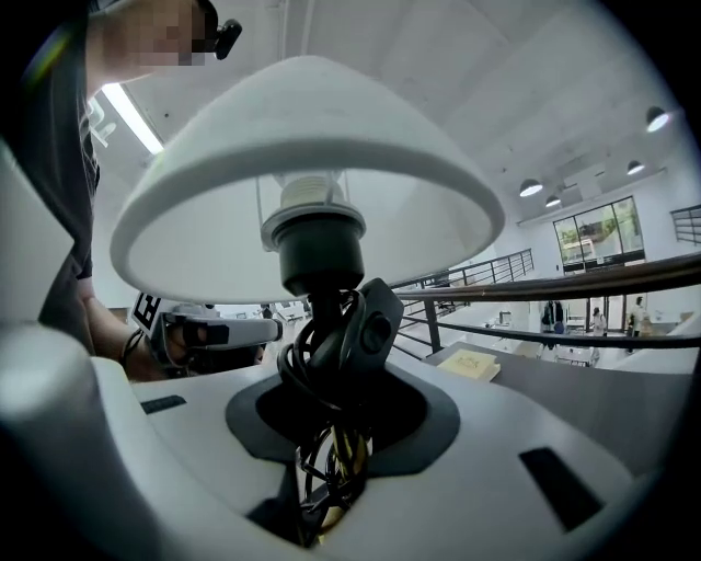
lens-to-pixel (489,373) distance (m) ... 0.399
